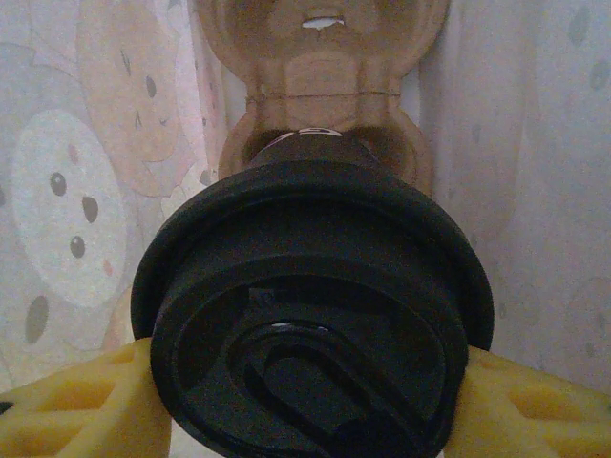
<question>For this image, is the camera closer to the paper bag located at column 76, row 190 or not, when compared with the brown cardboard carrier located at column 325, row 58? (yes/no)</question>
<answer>No.</answer>
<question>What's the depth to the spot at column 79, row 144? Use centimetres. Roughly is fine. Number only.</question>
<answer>20</answer>
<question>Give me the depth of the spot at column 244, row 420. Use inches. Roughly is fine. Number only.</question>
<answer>3</answer>
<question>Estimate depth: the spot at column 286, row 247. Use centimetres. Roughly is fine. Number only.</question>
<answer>7</answer>
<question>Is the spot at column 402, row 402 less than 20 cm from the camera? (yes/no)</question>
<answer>Yes.</answer>
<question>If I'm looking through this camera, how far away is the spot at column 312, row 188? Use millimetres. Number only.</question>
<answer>74</answer>
